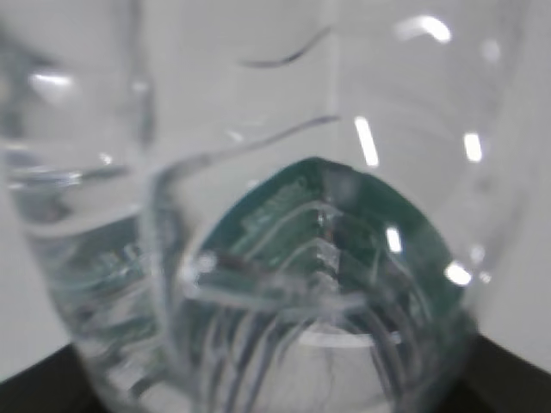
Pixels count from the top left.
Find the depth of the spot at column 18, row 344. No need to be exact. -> 292 mm.
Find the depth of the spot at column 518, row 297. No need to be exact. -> 259 mm.
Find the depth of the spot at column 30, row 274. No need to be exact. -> 296 mm.
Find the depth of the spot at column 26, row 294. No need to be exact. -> 294 mm.
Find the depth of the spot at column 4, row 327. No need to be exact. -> 280 mm.
